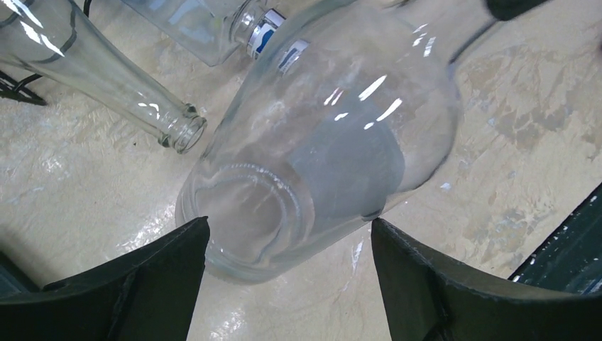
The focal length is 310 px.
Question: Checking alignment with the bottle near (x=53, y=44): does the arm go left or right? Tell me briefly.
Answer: My answer: left.

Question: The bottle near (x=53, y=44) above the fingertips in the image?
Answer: Yes.

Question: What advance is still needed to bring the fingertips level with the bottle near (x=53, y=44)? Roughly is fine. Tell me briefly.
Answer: 91 millimetres or so.

